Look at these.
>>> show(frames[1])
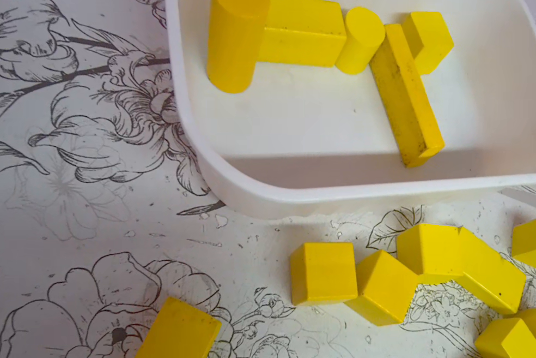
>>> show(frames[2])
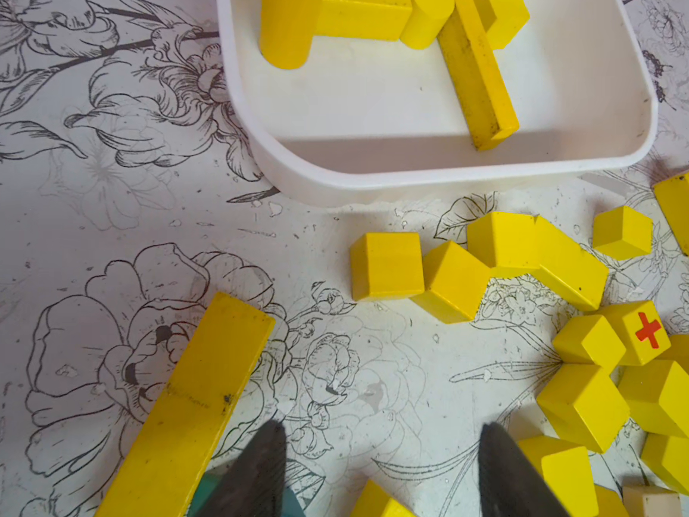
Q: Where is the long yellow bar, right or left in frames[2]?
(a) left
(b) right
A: (b)
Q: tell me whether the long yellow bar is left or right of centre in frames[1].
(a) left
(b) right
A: (b)
